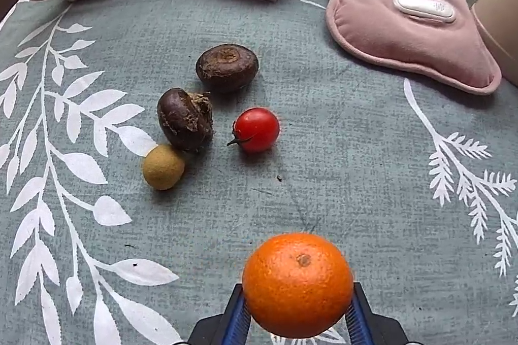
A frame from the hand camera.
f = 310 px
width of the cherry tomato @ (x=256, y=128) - 27 mm
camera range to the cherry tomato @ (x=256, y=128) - 178 mm
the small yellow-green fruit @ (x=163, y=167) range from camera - 162 mm
